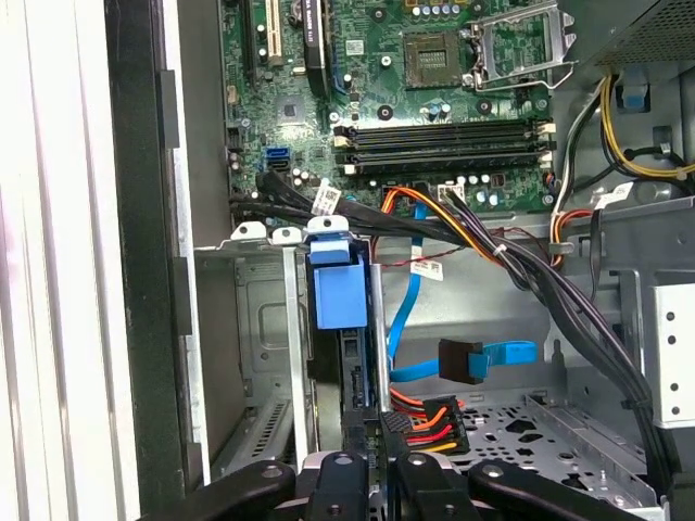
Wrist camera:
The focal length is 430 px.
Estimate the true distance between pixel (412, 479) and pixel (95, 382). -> They're about 33.0 cm apart.
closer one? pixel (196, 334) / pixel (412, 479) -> Pixel (412, 479) is closer.
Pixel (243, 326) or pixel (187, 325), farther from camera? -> Farther: pixel (243, 326)
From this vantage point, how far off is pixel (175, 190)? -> Pixel (175, 190) sits about 17.5 cm away.
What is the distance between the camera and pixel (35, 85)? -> It's roughly 34.6 cm from the lens.
